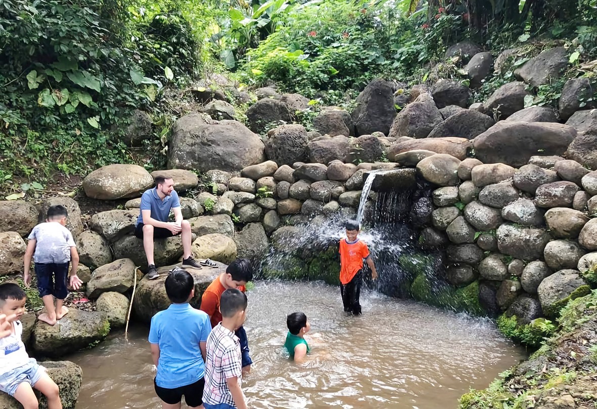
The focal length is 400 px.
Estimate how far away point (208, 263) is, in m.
5.918
